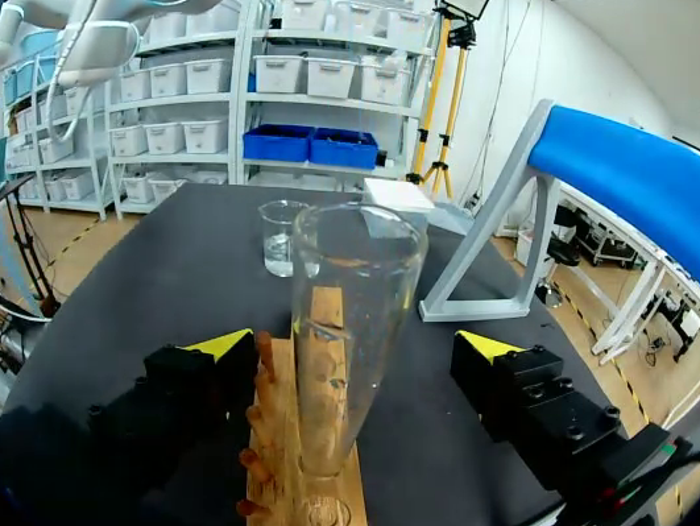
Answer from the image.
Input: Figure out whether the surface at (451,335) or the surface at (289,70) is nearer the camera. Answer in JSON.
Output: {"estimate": "surface at (451,335)"}
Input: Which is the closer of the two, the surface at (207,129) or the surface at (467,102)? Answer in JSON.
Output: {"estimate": "surface at (207,129)"}
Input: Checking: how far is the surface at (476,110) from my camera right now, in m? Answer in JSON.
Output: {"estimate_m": 1.96}
